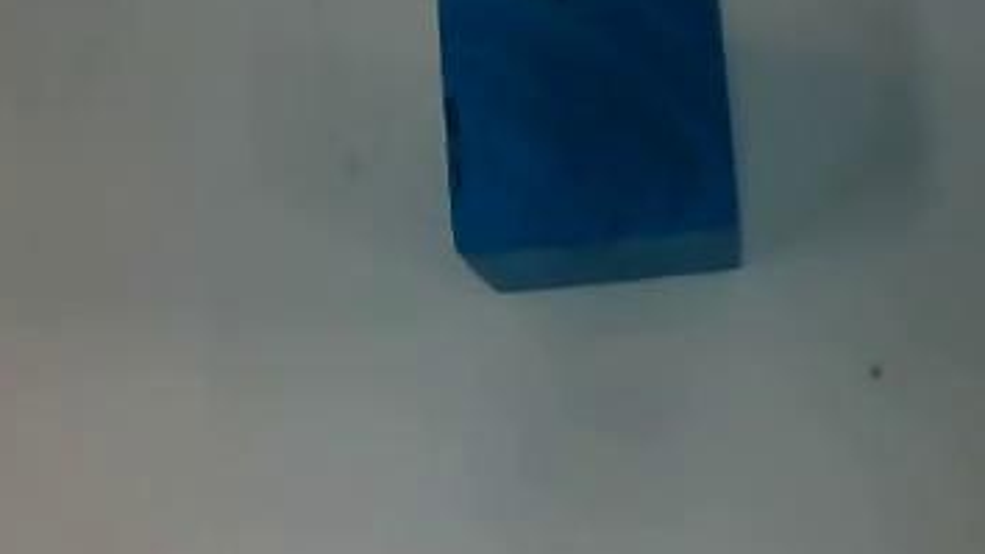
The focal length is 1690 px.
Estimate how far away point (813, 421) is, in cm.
33.4
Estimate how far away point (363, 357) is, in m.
0.341
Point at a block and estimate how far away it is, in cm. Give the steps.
Pixel: (591, 121)
Opposite edges: (445, 135), (731, 108)
Size in pixels = √((731 − 445)² + (135 − 108)²) = 287 px
Real size ≈ 5.0 cm
Depth = focal length × real size ÷ size in pixels = 1690 × 5.0 ÷ 287 = 29.4 cm
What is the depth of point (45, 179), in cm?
35.0
